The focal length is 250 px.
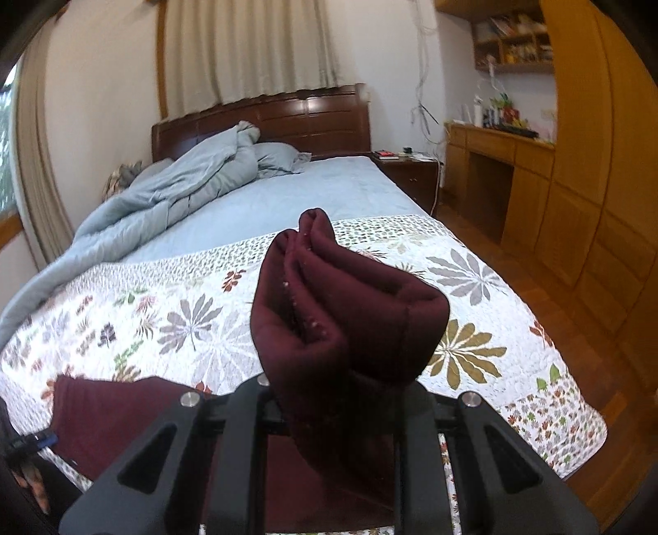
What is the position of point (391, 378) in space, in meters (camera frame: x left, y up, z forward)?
(-0.017, -0.031, 0.067)

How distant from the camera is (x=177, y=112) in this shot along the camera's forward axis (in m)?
1.41

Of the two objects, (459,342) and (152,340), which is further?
(152,340)

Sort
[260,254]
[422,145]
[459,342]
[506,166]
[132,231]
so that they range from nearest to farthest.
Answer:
1. [459,342]
2. [260,254]
3. [132,231]
4. [506,166]
5. [422,145]

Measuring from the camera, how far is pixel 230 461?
0.04m

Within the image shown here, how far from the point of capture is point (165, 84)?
1.24m

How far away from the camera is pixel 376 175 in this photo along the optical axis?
120.6 centimetres

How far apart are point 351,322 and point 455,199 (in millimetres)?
2203

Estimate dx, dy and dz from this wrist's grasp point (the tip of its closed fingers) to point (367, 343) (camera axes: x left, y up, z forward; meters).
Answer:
(-0.008, 0.017, -0.065)

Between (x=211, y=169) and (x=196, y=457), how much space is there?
1.30 meters

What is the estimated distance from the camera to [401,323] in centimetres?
6.0

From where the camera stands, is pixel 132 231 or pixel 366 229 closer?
pixel 366 229

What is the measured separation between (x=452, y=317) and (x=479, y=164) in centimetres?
174.0

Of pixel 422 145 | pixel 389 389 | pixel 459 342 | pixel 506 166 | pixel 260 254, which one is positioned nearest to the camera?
pixel 389 389

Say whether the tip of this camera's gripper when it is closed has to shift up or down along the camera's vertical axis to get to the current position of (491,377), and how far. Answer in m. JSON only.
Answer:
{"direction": "down", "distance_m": 0.102}

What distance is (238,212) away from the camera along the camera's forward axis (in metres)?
0.94

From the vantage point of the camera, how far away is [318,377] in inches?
2.37

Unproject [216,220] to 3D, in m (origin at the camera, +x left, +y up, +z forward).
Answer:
(0.460, 0.200, 0.918)

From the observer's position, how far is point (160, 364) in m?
0.34

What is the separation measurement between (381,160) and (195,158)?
1.18 m

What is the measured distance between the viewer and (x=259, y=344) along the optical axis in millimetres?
69

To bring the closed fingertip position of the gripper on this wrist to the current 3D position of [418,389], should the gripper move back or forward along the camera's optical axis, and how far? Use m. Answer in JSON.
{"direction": "back", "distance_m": 0.056}

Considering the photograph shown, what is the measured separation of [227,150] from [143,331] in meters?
1.08

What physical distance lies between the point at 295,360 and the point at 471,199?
208.5 centimetres

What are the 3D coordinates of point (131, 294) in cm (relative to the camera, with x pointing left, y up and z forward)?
(57.8, -7.0, 55.5)

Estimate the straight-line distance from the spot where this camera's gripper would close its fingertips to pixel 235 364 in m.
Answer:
0.28

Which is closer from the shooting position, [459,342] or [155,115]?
[459,342]
